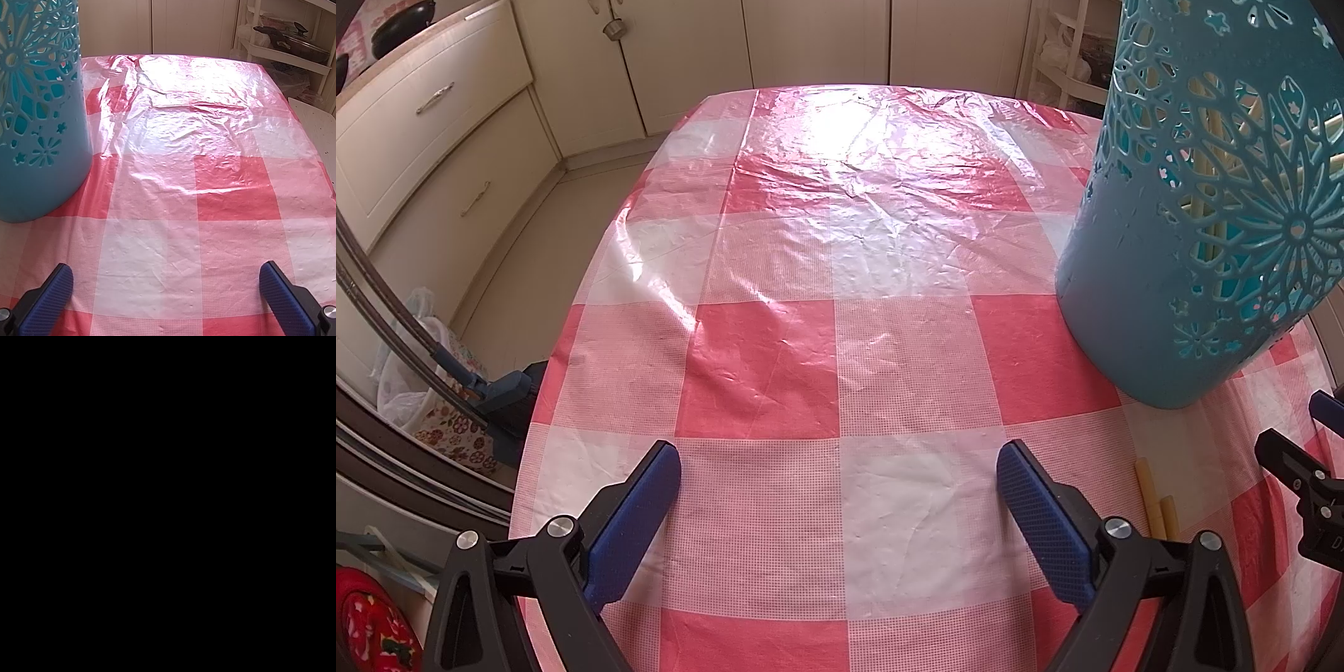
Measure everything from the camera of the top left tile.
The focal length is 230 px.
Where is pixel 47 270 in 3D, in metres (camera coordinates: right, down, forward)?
(-0.069, 0.056, 0.106)

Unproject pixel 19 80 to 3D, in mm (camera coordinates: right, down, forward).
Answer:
(-61, -39, 75)

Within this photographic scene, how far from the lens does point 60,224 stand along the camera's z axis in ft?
0.418

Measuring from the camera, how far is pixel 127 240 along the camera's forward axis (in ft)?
0.397

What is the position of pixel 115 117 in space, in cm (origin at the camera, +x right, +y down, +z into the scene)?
(-4.7, -4.7, 20.2)

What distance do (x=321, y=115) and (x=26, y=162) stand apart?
2.291ft

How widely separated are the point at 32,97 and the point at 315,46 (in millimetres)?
918

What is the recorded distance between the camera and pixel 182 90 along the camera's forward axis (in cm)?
23.7

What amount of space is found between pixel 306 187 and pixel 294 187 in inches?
0.44

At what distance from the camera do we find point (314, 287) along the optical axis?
0.315 ft

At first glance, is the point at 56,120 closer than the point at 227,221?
Yes

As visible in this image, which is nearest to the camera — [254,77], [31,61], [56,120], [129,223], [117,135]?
[31,61]

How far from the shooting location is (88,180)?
5.97 inches

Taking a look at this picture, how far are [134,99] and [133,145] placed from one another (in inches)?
2.80

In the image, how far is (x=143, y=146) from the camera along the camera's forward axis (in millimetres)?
174

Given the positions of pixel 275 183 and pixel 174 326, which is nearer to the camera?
pixel 174 326

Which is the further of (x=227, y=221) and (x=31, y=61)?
(x=227, y=221)

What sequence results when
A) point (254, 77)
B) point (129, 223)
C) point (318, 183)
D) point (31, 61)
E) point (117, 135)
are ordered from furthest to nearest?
point (254, 77) > point (117, 135) > point (318, 183) > point (129, 223) > point (31, 61)

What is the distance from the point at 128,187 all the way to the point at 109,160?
3.1 cm

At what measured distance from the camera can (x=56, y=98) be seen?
9.9 centimetres

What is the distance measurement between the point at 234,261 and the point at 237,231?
0.061 feet

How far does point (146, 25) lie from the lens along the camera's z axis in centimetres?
87.8

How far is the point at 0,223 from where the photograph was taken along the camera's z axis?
126mm
